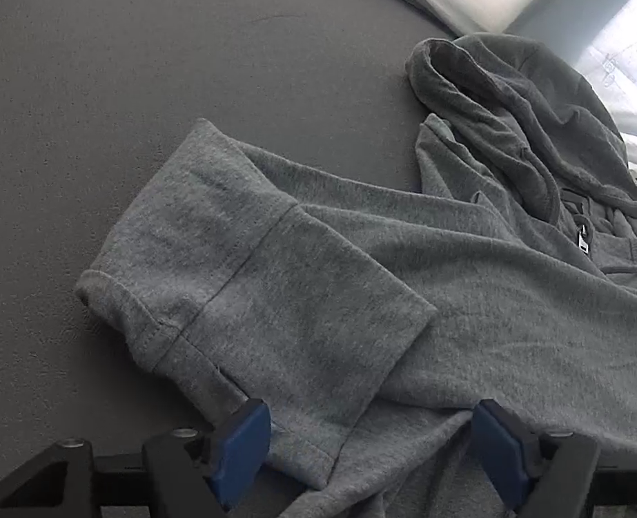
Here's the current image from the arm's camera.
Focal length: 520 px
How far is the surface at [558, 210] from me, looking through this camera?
~30.7 cm.

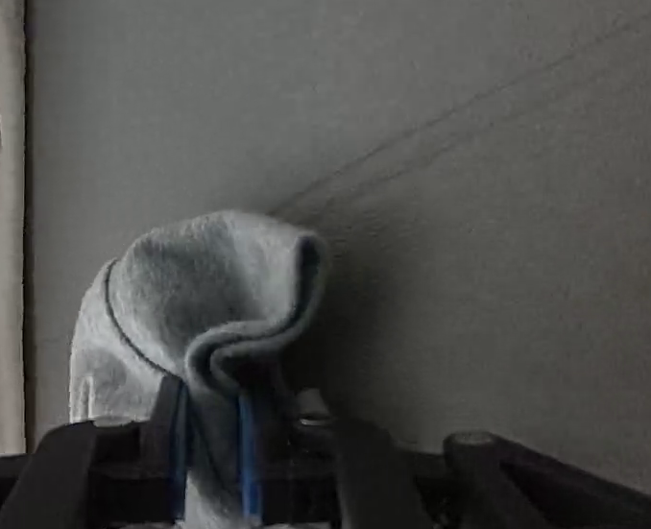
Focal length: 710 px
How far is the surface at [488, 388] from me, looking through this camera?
~12.8 cm.

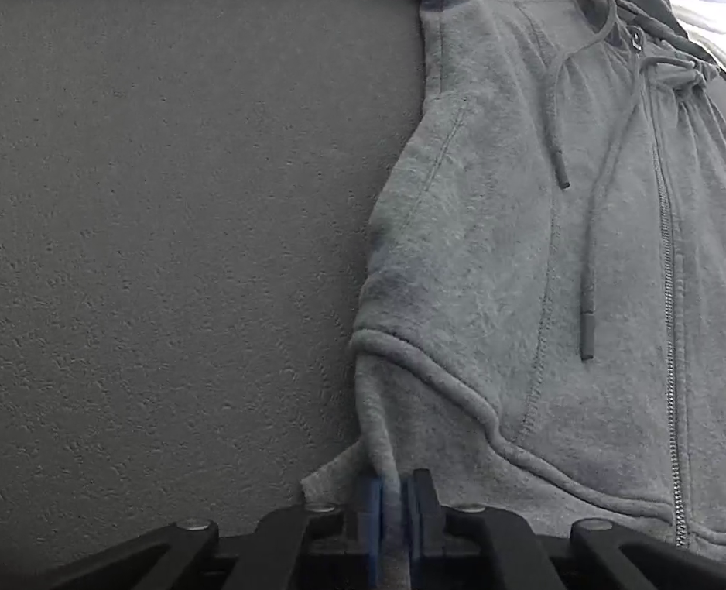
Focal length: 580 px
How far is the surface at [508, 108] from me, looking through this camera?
~25.4 cm.

